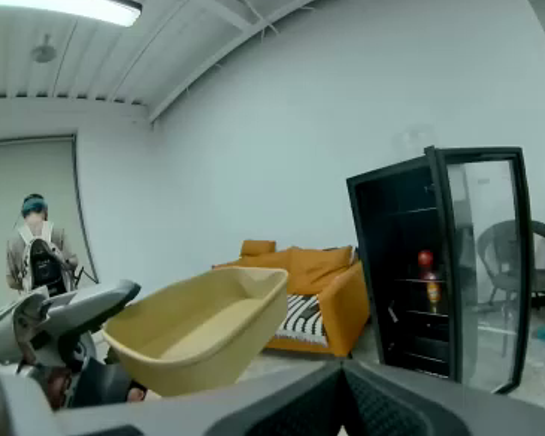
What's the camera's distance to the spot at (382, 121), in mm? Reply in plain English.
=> From the viewpoint of this photo, the spot at (382, 121) is 1379 mm away.
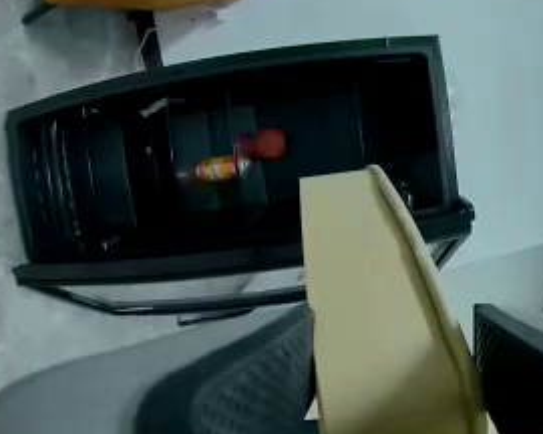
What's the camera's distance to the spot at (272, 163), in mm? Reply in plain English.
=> From the viewpoint of this photo, the spot at (272, 163) is 867 mm away.
